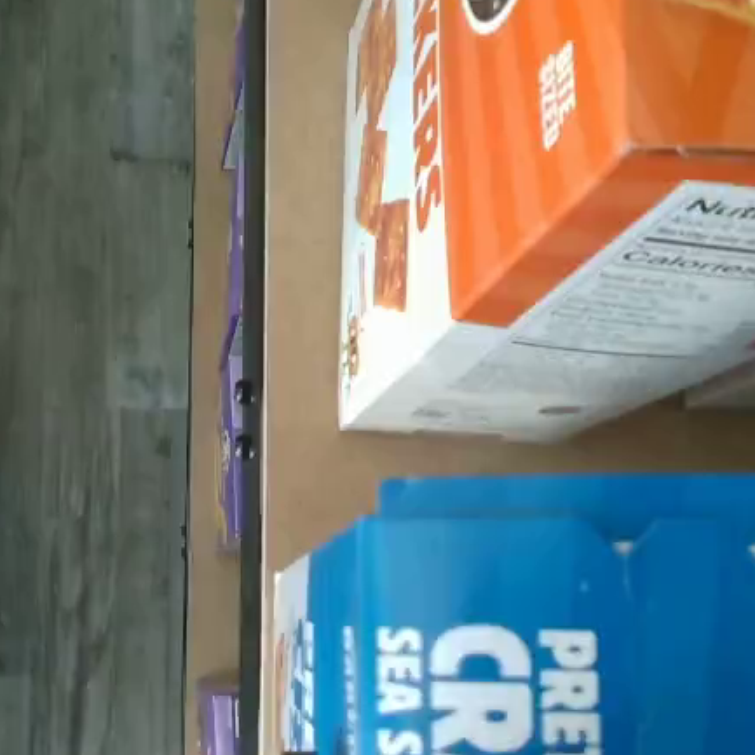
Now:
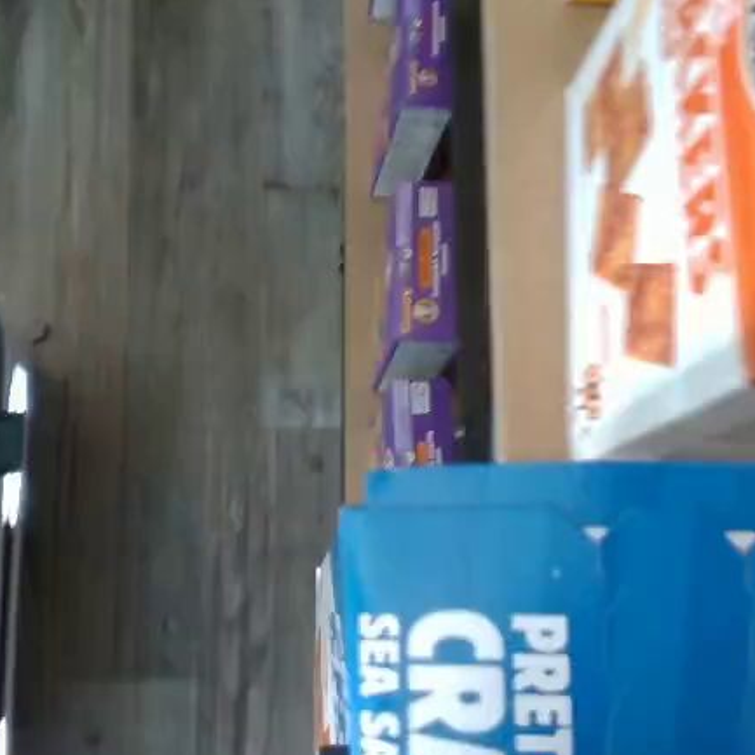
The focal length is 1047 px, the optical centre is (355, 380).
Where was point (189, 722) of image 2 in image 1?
[21, 717]
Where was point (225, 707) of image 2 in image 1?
[61, 699]
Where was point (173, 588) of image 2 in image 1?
[6, 577]
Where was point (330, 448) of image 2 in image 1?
[177, 431]
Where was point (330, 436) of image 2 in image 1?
[178, 418]
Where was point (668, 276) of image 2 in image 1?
[403, 213]
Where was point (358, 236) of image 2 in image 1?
[207, 211]
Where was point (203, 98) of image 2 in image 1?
[46, 63]
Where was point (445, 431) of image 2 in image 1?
hidden
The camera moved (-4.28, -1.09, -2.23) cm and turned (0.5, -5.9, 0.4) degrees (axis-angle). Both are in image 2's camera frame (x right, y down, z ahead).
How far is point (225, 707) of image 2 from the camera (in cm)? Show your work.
In image 1: (61, 699)
Lens distortion: small
Without the rotation = (61, 699) rotated by (-0.5, 5.9, -0.4) degrees = (176, 703)
Disparity in x = 176 - 225 = -49 px
Pixels from centre = 176 - 355 = -179 px
Depth = (focal length * move right - pixels from centre * move ahead) / disparity = (1047 * (-4.28) - (-179) * (-2.23)) / (-49) = (-4481.16 - 399.17) / (-49) = -4880.33 / (-49) = 99.6 cm
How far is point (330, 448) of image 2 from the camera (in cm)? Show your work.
In image 1: (177, 431)
Lens distortion: small
Without the rotation = (177, 431) rotated by (-0.5, 5.9, -0.4) degrees = (287, 440)
Disparity in x = 287 - 330 = -43 px
Pixels from centre = 287 - 355 = -68 px
Depth = (focal length * move right - pixels from centre * move ahead) / disparity = (1047 * (-4.28) - (-68) * (-2.23)) / (-43) = (-4481.16 - 151.64) / (-43) = -4632.8 / (-43) = 107.7 cm
